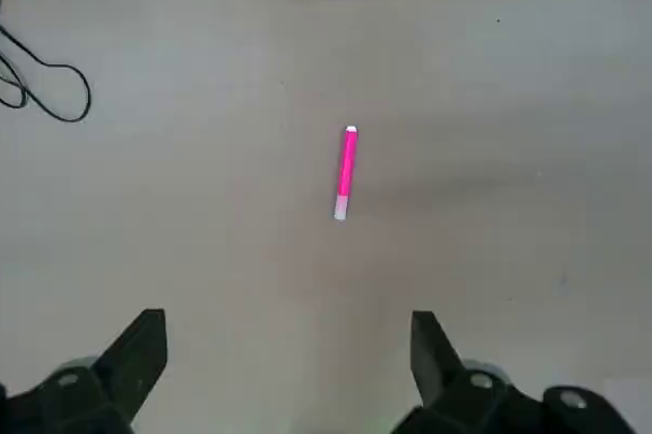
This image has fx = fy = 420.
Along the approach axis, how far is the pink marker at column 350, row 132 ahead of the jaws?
422 mm
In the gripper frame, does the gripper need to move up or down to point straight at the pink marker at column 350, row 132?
up
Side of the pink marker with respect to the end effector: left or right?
right
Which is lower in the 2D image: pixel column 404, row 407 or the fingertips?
pixel column 404, row 407
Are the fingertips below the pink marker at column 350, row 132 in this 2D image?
yes
